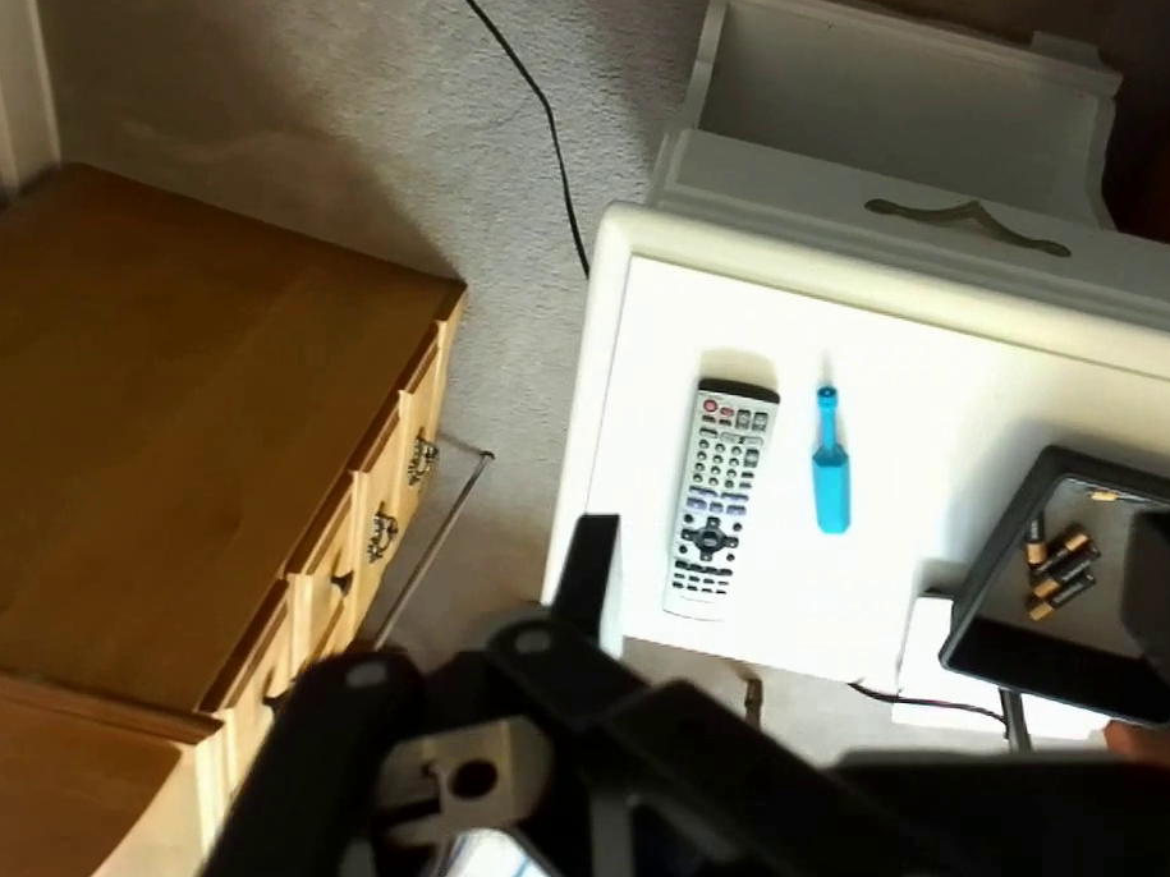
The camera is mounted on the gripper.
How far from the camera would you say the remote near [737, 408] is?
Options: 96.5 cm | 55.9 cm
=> 55.9 cm
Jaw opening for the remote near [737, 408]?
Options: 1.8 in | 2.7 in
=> 1.8 in
